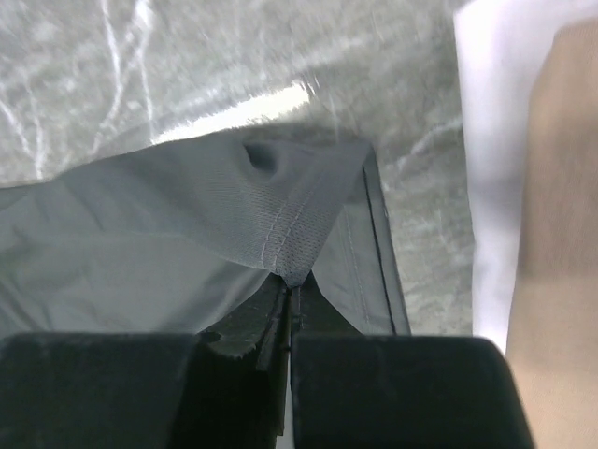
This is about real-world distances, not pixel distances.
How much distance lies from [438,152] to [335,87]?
66 millimetres

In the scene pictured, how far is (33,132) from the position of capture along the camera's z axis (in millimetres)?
269

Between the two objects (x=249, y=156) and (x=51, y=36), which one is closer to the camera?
(x=249, y=156)

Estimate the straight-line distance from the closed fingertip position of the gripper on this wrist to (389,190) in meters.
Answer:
0.09

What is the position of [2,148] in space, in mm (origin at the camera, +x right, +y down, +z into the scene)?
(-236, -58, 282)

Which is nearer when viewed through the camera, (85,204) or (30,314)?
(85,204)

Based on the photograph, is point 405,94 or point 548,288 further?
point 405,94

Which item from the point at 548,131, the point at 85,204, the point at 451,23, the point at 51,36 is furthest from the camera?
the point at 85,204

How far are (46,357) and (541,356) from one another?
179 mm

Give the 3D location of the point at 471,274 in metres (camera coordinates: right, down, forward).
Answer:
(0.098, 0.031, 0.217)

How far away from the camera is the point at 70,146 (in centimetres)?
26.4

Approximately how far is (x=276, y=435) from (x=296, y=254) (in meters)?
0.06

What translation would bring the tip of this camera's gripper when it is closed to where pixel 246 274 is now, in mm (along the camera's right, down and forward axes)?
(-37, 18, 107)

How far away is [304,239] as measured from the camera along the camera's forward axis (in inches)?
5.48

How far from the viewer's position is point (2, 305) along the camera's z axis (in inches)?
13.67

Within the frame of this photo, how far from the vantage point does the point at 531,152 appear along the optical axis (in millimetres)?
136

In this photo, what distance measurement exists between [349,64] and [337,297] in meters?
0.14

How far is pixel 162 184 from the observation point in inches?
9.59

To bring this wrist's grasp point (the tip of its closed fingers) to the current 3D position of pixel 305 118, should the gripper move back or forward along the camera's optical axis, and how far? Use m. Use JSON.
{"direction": "forward", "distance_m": 0.063}

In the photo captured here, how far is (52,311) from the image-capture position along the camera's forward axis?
0.33 m

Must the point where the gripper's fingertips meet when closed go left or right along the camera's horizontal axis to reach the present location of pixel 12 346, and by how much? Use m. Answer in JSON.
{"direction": "left", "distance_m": 0.021}

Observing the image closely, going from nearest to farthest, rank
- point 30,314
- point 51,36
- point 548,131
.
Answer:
point 548,131, point 51,36, point 30,314

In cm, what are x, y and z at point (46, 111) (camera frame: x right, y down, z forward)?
(-18.6, -7.9, 25.9)

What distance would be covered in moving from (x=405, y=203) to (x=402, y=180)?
14 millimetres

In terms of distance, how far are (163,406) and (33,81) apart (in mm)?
309

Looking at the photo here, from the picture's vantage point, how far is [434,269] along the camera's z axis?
222 mm

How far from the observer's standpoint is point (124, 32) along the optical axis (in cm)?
22.4
